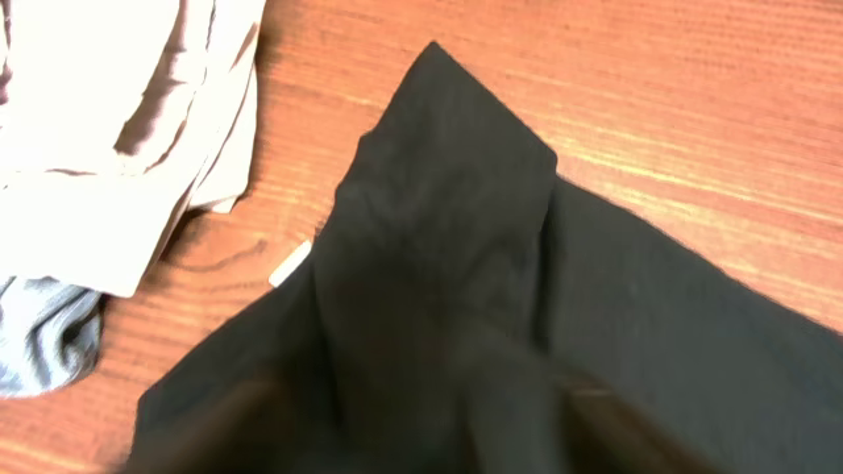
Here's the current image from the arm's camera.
Query: Is the gripper to the right or left of the fabric located at x=48, y=308 in the image?
Result: right
Query: Is the black garment located at x=495, y=335 to the right of the fabric located at x=48, y=308 or to the left of it, in the image?
Result: right
